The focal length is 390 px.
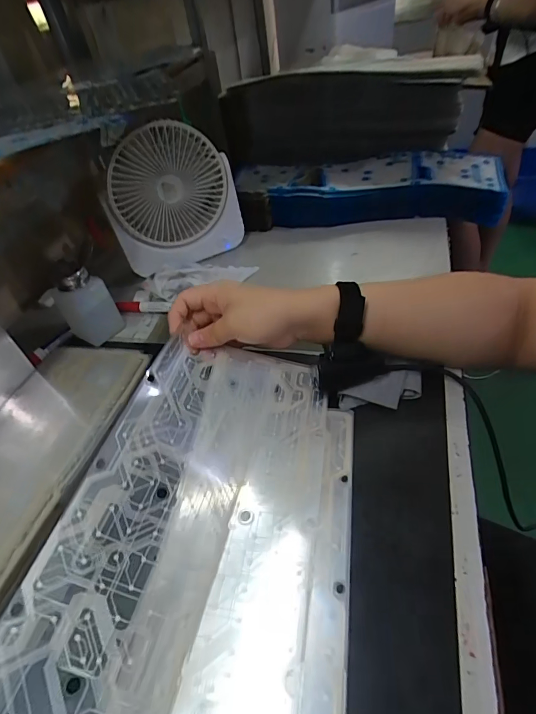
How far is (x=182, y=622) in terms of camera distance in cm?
28.1

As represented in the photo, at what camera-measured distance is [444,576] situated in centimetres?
28.0

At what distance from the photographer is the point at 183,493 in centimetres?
32.7

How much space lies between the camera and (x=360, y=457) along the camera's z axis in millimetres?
355

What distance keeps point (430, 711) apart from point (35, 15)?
0.95m

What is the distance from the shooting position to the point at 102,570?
11.04 inches

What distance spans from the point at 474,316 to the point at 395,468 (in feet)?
0.56

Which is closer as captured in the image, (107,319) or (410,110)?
(107,319)

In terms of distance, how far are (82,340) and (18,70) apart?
449 millimetres

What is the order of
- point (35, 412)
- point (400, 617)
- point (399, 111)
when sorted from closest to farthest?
point (400, 617)
point (35, 412)
point (399, 111)

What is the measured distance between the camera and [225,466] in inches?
13.76

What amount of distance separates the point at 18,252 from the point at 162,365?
0.44 m

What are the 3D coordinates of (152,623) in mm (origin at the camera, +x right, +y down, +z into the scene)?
(-81, 186, 274)

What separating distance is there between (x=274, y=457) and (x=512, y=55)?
5.519 feet

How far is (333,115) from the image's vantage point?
2.190ft

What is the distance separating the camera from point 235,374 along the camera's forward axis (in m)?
0.40

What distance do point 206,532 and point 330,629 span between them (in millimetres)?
115

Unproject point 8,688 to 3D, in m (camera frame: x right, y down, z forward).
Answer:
(-0.156, 0.198, 0.235)

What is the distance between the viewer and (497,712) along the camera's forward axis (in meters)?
0.23

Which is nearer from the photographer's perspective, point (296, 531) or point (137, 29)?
point (296, 531)

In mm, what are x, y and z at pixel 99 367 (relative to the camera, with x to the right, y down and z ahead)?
(-193, 12, 450)

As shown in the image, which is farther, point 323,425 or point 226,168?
point 226,168

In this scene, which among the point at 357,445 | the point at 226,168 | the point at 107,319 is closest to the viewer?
the point at 357,445
